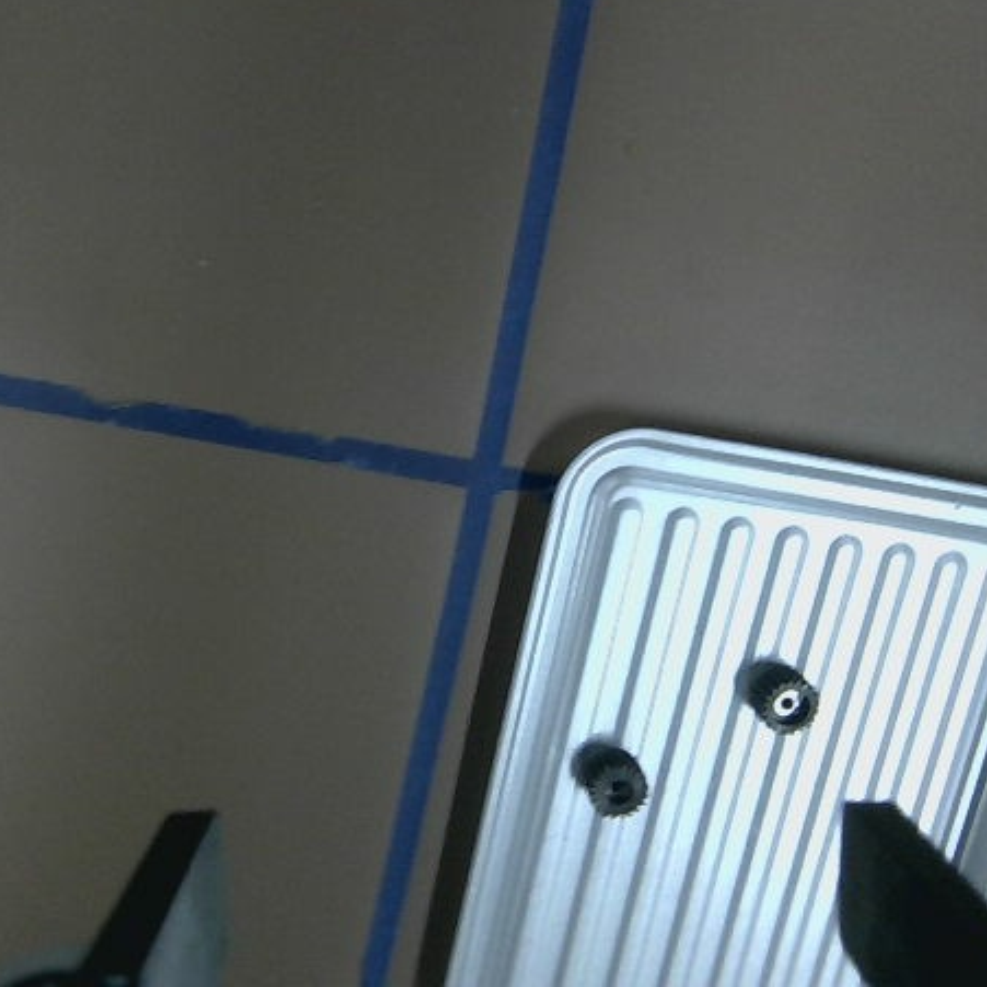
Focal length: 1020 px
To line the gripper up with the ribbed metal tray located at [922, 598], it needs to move 15.7 centimetres to the right.
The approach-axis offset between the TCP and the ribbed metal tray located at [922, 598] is 20.5 centimetres.
